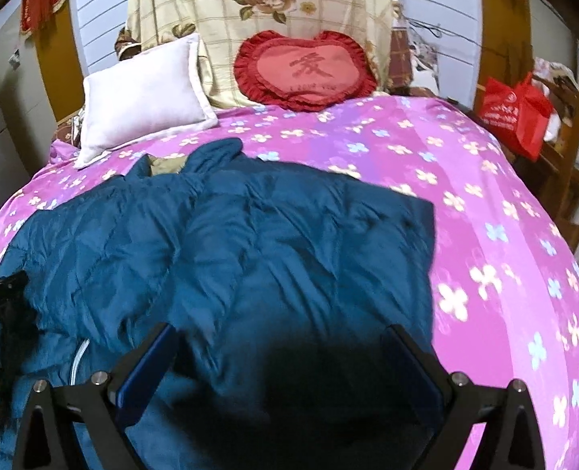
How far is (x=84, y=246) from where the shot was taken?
15.0 centimetres

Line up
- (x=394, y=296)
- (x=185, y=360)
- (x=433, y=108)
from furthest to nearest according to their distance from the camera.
(x=433, y=108) > (x=394, y=296) > (x=185, y=360)

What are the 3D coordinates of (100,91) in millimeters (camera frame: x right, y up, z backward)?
(-560, 456, -487)

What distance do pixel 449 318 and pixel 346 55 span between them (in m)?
0.833

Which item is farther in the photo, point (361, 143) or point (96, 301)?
point (361, 143)

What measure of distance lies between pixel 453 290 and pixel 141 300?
0.848 ft

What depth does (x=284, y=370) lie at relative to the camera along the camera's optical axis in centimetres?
10.8

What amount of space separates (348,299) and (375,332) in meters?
0.025

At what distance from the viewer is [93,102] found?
1.606ft

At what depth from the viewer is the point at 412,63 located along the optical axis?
685 mm

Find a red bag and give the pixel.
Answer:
[516,108]

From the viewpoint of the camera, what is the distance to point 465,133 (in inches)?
16.61

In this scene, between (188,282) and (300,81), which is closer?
(188,282)

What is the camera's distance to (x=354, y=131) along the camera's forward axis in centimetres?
45.2

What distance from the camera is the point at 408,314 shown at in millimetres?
124

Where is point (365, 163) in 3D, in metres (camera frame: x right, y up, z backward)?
(0.117, 0.111, -0.359)

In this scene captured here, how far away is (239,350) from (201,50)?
0.844m

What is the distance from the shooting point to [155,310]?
0.126 m
